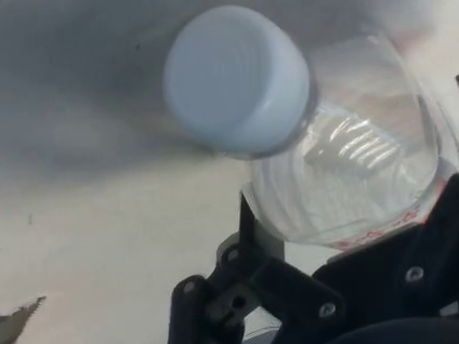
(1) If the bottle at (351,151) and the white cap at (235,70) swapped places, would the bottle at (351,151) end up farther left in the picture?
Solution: yes
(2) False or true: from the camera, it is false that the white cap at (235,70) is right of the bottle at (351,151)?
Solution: true
